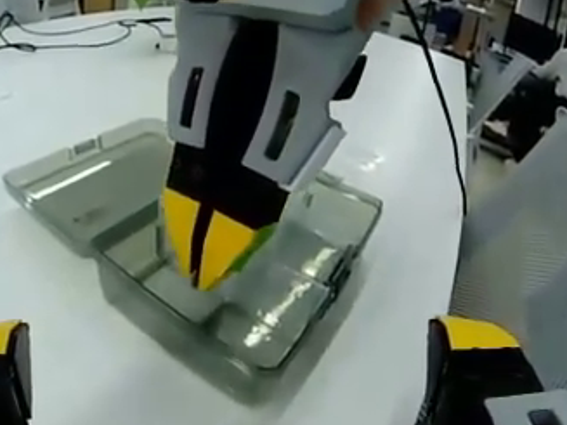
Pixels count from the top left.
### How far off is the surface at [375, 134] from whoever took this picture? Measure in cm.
48.6 cm, roughly.

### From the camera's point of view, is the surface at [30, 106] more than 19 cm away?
yep

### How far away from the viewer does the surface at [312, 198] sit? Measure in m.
Close to 0.277 m.

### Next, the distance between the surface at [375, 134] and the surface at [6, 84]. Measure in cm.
That's roughly 55.7 cm.

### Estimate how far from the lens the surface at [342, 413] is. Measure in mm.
Approximately 172 mm.

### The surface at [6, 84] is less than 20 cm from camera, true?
nope

